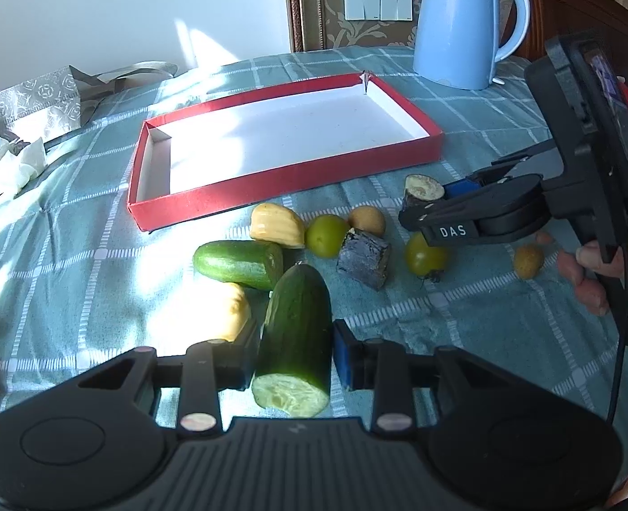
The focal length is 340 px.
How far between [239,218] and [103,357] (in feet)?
0.55

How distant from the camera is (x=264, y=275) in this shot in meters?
0.22

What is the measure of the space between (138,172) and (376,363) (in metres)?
0.31

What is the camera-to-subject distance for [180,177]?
0.33 metres

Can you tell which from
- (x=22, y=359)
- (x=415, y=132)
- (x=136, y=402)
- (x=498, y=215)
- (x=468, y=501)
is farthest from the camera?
(x=415, y=132)

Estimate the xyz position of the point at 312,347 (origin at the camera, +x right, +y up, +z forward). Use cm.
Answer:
(-0.1, -3.5, 12.5)

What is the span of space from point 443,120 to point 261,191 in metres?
0.28

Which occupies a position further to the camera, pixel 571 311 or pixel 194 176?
pixel 194 176

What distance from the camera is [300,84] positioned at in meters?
0.41

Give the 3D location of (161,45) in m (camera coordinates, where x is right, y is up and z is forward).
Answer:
(-0.366, 0.510, 0.634)

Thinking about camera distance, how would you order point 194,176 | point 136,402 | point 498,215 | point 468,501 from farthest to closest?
point 194,176
point 498,215
point 136,402
point 468,501

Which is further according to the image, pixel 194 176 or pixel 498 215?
pixel 194 176

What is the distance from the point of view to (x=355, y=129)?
14.89 inches

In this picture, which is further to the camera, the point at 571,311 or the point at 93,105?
the point at 93,105

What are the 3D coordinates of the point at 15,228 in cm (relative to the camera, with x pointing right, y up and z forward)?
(-37.8, 3.1, 29.7)

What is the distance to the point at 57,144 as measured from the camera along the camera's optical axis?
0.42m

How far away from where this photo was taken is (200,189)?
26.5 cm

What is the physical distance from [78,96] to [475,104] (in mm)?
659

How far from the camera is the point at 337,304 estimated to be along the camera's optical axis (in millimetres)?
232

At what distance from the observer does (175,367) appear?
0.09 meters

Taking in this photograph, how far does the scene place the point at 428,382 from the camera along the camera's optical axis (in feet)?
0.30

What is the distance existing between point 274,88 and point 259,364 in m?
0.39

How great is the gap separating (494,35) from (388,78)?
21.7 centimetres
